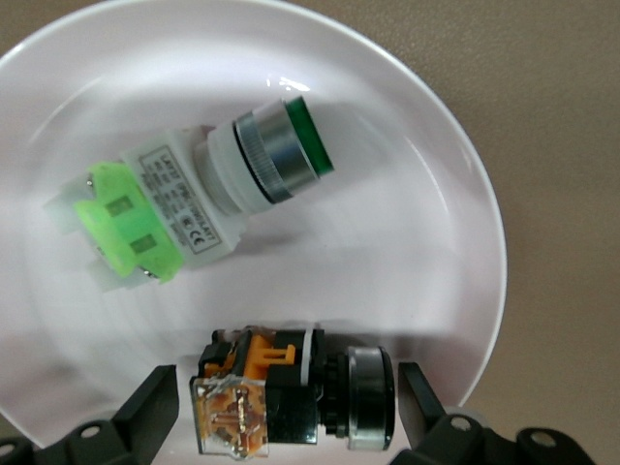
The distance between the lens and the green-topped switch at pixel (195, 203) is 0.100 meters.
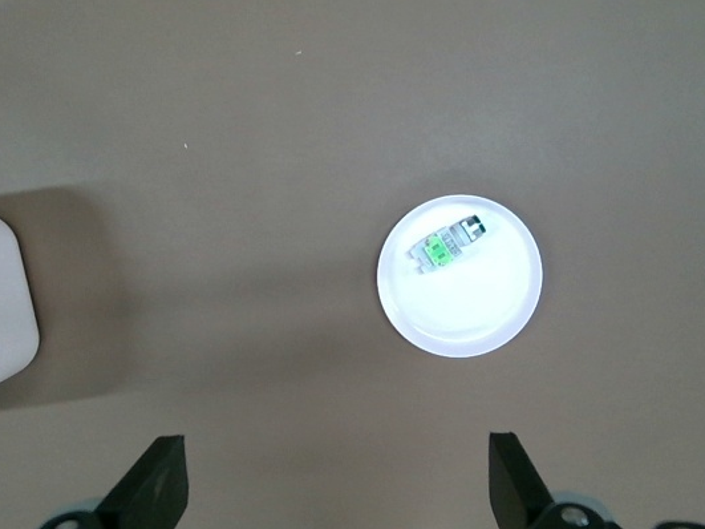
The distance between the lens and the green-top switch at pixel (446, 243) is 0.557 meters.
